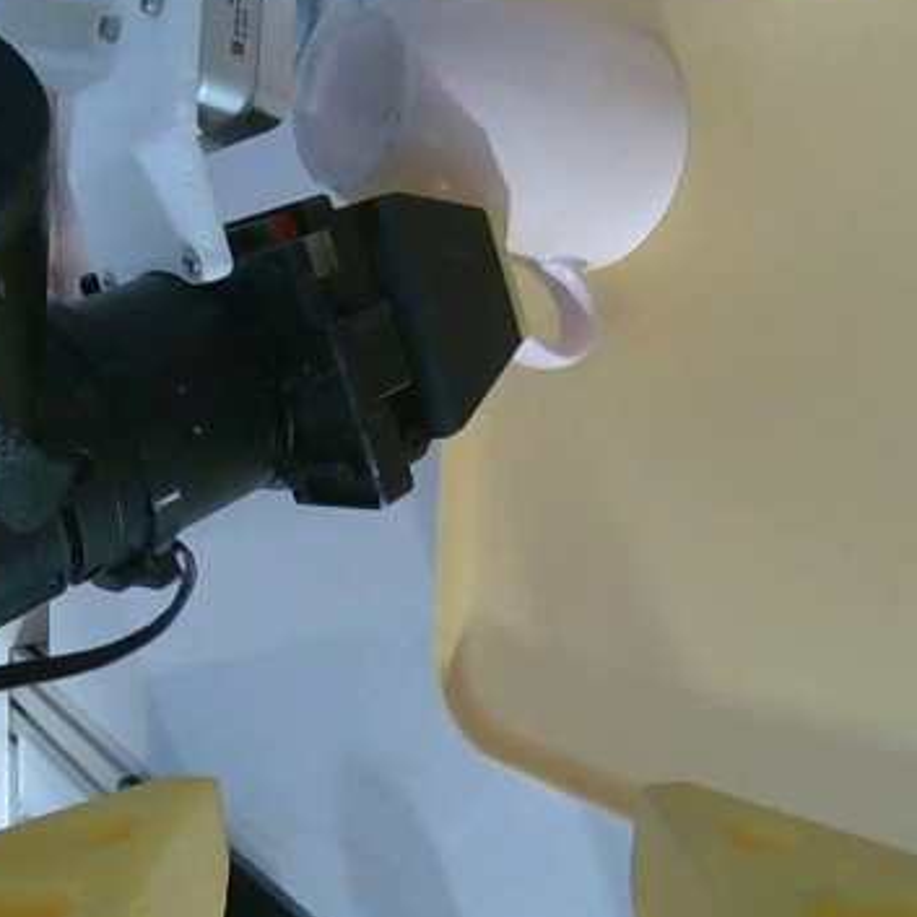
Prompt: If you slide a card upward over the picture from the bottom, which of the mug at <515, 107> or the handle disappears sooner?
Options: the mug | the handle
Response: the handle

Prompt: If the hand sits mid-frame, which side of it, right or left, has less room to spare because of the yellow tray at <868, 549>?
Options: left | right
Response: right

Prompt: Suppose the image were accidentally flipped left-to-right. On which side of centre would the yellow tray at <868, 549> then be, left or right?
Options: left | right
Response: left

